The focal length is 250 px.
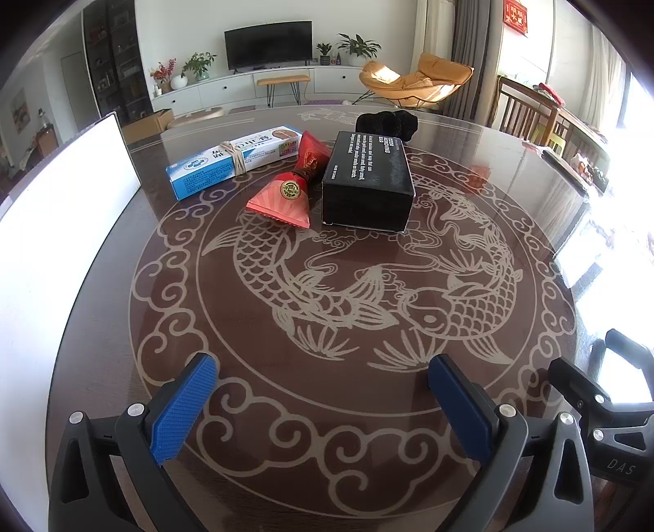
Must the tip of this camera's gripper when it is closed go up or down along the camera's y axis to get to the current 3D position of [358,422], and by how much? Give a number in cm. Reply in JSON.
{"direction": "down", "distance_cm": 2.4}

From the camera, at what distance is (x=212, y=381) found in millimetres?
100

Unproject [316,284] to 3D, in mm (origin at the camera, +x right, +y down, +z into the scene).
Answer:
(-2, 1, 136)

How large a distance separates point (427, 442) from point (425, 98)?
1868 millimetres

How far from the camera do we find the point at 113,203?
172 millimetres

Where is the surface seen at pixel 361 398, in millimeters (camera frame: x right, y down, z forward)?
(18, 50, 100)

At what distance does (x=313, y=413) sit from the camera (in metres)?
0.10

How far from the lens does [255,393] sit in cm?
10.2

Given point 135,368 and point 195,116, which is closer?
point 135,368

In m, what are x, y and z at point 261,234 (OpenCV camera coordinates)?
(-0.038, -0.032, 0.160)

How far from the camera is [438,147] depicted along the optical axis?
262mm

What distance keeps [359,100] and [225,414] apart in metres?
2.31

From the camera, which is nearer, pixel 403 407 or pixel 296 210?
pixel 403 407

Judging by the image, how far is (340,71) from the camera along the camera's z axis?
70.83 inches

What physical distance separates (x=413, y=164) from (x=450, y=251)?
12.3 centimetres

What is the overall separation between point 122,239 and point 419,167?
0.941ft

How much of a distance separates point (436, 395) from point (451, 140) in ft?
1.14

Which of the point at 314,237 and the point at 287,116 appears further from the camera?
the point at 287,116

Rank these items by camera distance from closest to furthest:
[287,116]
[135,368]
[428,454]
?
[428,454]
[135,368]
[287,116]

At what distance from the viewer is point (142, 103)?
1.76 m

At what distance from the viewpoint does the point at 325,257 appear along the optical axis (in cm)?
14.8

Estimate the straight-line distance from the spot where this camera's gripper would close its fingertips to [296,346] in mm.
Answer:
19

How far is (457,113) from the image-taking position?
5.770 ft

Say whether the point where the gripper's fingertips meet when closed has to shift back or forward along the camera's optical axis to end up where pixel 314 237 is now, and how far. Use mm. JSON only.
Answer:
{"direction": "forward", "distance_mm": 27}

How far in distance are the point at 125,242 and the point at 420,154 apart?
30.7 cm

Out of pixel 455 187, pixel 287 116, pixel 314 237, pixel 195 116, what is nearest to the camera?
pixel 314 237

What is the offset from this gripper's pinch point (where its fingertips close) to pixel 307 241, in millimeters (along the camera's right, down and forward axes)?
(-7, -61, 26)
